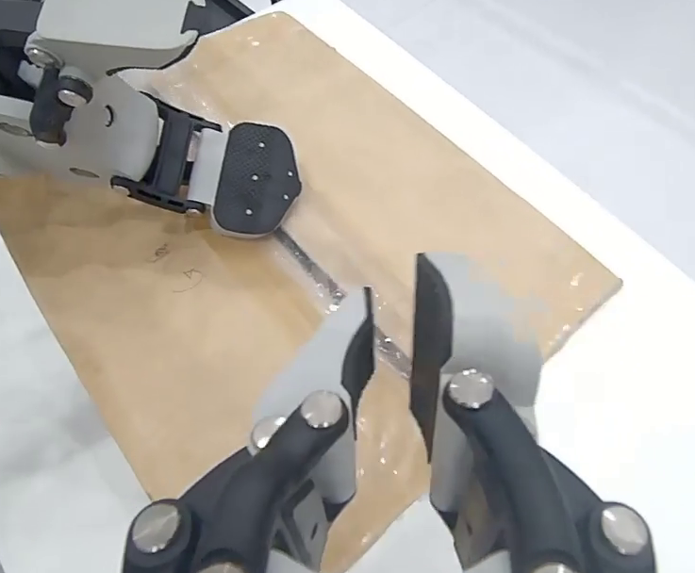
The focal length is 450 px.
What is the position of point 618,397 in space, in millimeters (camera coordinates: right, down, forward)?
(218, 96, 346)

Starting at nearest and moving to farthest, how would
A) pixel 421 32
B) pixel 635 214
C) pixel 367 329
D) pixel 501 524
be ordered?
pixel 501 524 < pixel 367 329 < pixel 635 214 < pixel 421 32

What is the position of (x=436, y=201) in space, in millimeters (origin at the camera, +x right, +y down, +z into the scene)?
(48, -44, 250)

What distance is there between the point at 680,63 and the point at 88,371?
5.979 ft

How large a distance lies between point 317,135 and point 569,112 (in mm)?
1298

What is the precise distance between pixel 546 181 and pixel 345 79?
0.250m

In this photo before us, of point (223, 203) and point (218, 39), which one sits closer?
point (223, 203)

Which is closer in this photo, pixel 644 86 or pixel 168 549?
pixel 168 549

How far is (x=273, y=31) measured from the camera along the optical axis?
1.077 ft

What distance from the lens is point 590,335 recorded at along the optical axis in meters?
0.369

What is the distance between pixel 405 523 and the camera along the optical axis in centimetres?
33.5

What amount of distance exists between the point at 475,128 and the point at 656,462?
0.361m

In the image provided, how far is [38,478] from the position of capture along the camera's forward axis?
0.381m

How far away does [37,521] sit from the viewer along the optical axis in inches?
14.52

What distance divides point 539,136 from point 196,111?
1.214 meters

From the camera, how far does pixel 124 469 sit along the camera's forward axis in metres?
0.376

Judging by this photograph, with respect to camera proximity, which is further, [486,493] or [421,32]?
[421,32]

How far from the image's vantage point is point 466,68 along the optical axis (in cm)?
139.8

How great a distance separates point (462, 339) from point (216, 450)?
0.156 metres

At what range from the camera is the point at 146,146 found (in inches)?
8.77

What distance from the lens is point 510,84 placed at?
1.352m

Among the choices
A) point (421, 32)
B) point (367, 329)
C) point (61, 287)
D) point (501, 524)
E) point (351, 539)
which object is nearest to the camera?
point (501, 524)

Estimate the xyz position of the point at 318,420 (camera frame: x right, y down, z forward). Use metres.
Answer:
(-0.005, 0.025, 0.084)
